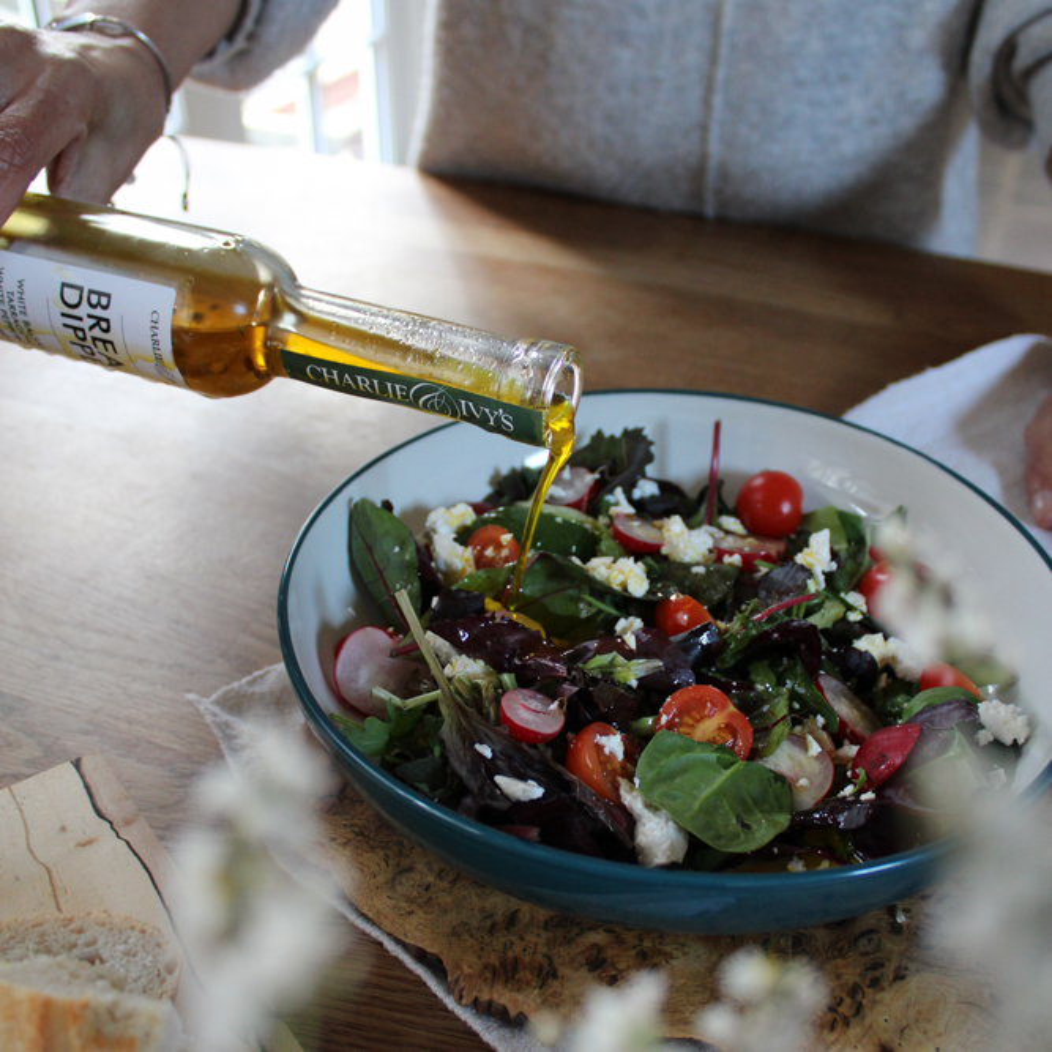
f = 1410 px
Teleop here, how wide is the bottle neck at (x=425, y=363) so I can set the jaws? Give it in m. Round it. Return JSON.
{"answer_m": 0.03}
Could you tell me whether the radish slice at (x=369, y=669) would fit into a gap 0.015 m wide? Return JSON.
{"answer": false}
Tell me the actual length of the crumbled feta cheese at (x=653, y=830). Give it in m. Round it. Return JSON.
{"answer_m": 0.03}
